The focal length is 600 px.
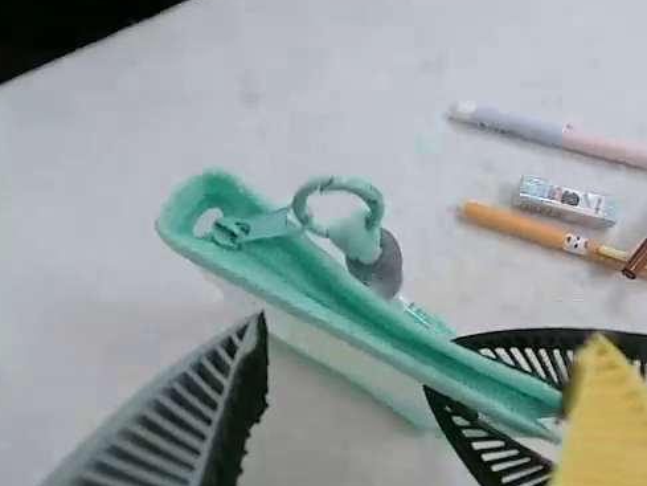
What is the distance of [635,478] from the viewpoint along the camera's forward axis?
86 millimetres

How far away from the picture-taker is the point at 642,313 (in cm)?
36.3

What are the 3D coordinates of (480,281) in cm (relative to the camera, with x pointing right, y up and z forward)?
(9.8, -2.4, 37.6)

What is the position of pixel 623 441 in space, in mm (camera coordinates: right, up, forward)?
(46, -30, 93)

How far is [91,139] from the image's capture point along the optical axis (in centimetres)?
42.2

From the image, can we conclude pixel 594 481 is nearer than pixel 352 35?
Yes

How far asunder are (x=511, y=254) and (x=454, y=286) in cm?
4.2

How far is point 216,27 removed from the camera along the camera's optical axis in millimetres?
447

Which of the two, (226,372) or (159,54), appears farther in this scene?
(159,54)

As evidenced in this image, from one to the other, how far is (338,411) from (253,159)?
0.577 feet

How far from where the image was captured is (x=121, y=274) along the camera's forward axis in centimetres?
38.9

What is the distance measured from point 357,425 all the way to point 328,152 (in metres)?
0.180

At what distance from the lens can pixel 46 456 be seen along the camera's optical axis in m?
0.358

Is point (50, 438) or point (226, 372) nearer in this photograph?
point (226, 372)

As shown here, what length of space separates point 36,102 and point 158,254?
0.159 metres

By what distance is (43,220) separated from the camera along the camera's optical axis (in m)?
0.408

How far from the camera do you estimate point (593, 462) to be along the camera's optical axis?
0.090 m

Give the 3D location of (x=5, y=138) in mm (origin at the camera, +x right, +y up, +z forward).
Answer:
(-232, 76, 432)

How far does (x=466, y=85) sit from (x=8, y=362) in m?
0.358

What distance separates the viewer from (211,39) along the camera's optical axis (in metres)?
0.443

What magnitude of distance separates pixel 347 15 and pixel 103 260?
251 mm
